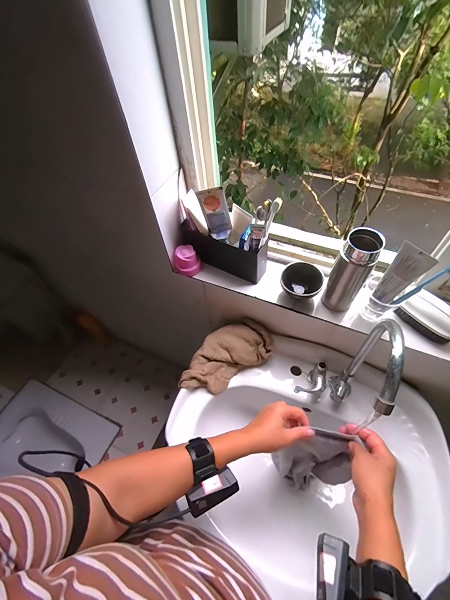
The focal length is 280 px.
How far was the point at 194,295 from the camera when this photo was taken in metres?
1.505

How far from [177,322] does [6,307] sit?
753 mm

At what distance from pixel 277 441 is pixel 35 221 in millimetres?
860

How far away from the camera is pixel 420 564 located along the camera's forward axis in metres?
0.470

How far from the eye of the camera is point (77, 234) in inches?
37.85

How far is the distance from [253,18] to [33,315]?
123.8 cm

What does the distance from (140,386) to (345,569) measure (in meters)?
1.086

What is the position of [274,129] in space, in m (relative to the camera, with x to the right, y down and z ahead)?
(0.391, -1.344, 2.204)

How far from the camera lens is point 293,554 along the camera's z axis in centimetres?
54.2

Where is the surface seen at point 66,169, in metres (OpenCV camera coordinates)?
(-0.383, -0.317, 0.679)

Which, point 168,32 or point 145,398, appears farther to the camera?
point 145,398

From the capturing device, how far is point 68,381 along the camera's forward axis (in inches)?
50.31

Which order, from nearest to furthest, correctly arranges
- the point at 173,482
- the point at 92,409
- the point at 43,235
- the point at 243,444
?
the point at 173,482, the point at 243,444, the point at 43,235, the point at 92,409

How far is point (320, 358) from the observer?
0.645m

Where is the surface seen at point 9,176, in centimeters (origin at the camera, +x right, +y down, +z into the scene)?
(-45.4, -26.1, 59.1)

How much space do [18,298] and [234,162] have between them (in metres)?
1.826

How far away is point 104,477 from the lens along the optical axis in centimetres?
35.7

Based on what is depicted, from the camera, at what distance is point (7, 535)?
8.48 inches

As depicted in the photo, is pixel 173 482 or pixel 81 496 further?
pixel 173 482

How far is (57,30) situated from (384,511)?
1.899ft

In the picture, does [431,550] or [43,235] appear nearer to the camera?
[431,550]

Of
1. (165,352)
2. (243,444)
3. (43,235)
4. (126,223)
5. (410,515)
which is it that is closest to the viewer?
(243,444)

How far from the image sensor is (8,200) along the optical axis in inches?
27.08
